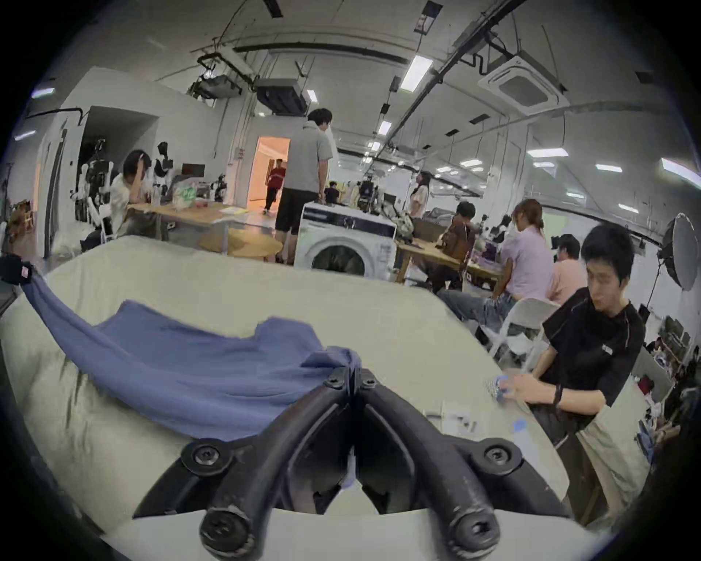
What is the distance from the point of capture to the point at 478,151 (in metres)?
5.350

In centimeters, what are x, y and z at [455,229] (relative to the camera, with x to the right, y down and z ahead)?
(71.4, -35.1, 127.2)

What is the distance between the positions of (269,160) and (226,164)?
1.351 meters

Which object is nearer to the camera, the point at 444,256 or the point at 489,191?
the point at 444,256

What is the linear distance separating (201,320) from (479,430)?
2.440ft

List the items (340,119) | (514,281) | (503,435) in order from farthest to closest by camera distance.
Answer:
(340,119) > (514,281) > (503,435)

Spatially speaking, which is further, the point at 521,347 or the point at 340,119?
the point at 340,119

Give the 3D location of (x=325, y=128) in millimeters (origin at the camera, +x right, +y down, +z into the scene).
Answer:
(-242, -1483, 1657)

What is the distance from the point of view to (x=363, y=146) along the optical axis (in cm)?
655.8

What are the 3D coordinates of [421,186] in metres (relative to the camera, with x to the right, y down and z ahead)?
(0.986, -1.321, 2.601)

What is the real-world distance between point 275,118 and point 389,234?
615.1cm

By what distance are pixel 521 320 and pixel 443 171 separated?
7.938m

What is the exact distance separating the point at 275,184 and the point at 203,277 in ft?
18.695

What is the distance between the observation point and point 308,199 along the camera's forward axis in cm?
181.4

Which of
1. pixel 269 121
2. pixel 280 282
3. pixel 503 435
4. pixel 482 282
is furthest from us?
pixel 269 121

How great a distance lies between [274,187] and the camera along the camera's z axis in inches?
213.55

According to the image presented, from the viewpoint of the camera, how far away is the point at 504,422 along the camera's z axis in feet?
1.108

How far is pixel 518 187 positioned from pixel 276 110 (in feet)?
24.534

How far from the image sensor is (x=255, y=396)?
0.317 metres

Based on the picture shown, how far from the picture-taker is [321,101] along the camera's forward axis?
17.322ft

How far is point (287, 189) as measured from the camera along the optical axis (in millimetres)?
1788

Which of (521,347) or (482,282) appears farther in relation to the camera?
(482,282)

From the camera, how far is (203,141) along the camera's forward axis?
380.9 cm
